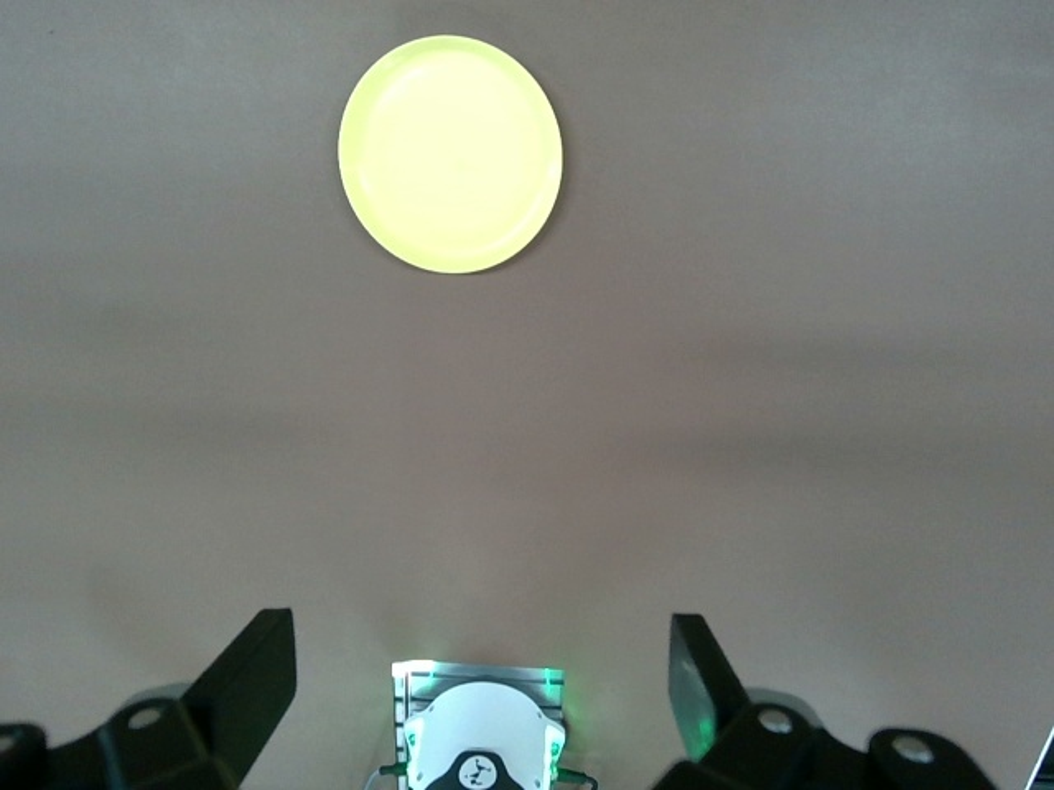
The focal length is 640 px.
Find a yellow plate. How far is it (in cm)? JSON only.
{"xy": [448, 147], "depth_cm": 53.6}
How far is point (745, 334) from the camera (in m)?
0.587
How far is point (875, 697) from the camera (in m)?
0.719
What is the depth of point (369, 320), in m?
0.590
